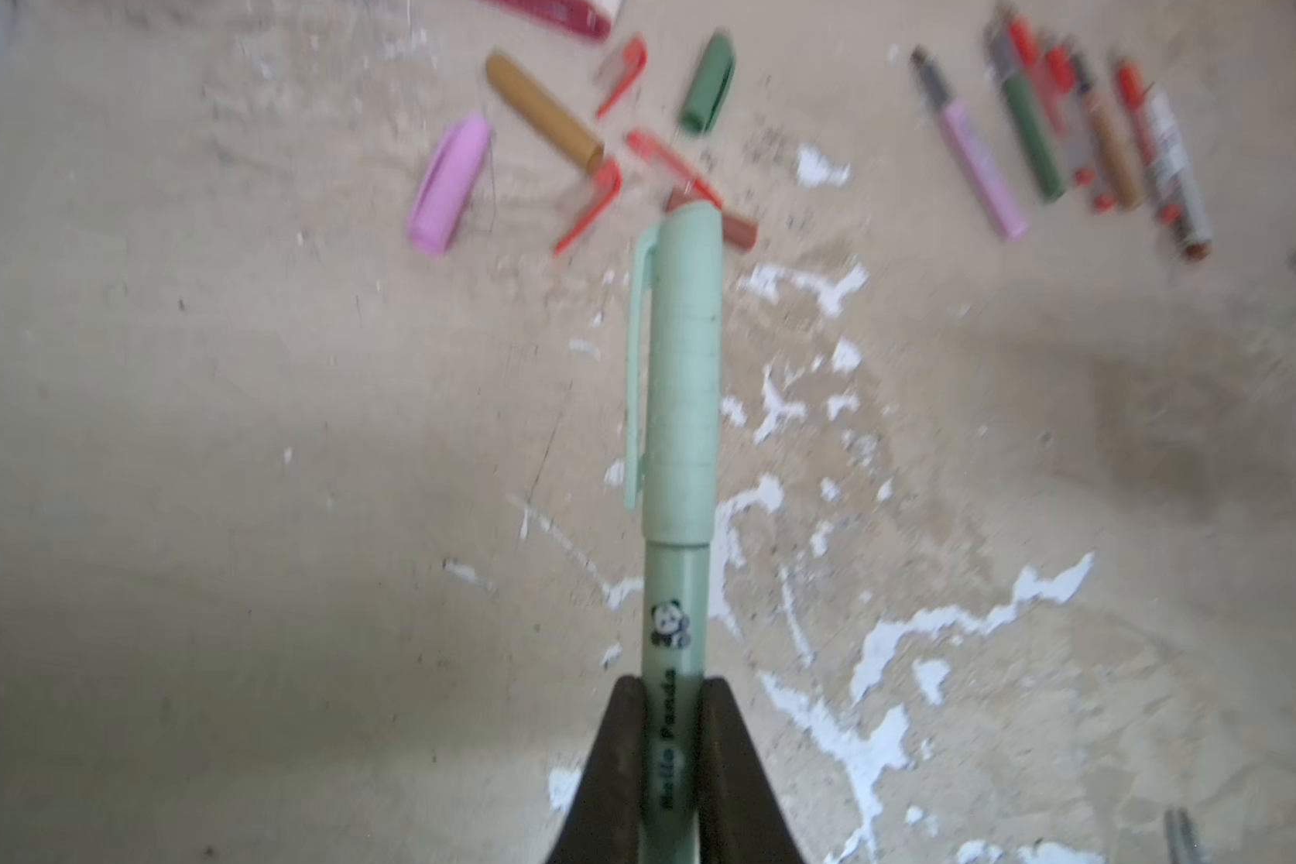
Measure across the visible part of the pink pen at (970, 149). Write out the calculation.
True size ≈ 12.4 cm
Opposite edges: (915, 49), (1019, 238)
Size in pixels = √((1019 - 915)² + (238 - 49)²) = 216 px
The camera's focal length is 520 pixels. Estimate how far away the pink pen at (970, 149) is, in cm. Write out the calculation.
Depth = focal length · true size / size in pixels = 520 · 12.4 / 216 = 29.9 cm
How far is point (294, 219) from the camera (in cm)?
19.2
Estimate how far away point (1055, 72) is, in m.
0.34
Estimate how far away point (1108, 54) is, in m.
0.37
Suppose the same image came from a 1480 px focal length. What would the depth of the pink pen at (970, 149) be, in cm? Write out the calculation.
Depth = focal length · true size / size in pixels = 1480 · 12.4 / 216 = 85.0 cm
